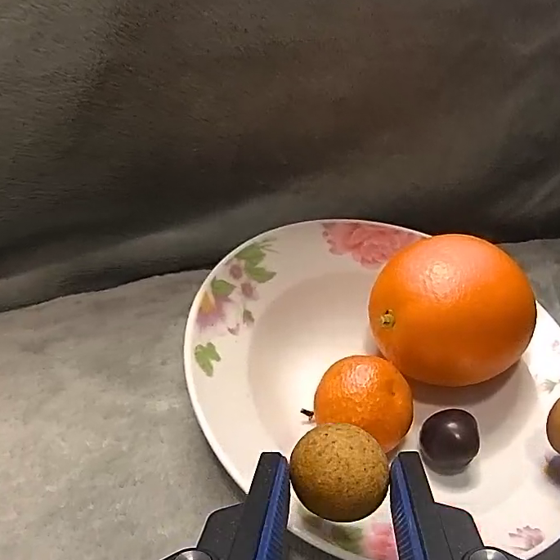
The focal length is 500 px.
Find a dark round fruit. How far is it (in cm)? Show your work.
Position in the image: (449, 439)
Endpoints: (442, 409), (457, 474)
Apparent span = √((457 - 442)² + (474 - 409)²) = 67 px
Real span ≈ 2.6 cm
Distance = focal length × real span / apparent span = 500 × 2.6 / 67 = 19.4 cm
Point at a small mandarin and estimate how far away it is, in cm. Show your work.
Position in the image: (363, 400)
Endpoints: (321, 378), (413, 417)
Apparent span = √((413 - 321)² + (417 - 378)²) = 100 px
Real span ≈ 3.6 cm
Distance = focal length × real span / apparent span = 500 × 3.6 / 100 = 18.0 cm
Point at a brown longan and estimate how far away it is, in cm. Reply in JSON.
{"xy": [338, 472], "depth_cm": 11.4}
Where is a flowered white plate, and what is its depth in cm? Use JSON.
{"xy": [236, 367], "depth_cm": 18.4}
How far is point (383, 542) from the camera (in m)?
0.15
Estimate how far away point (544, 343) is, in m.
0.23
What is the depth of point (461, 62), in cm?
22.4
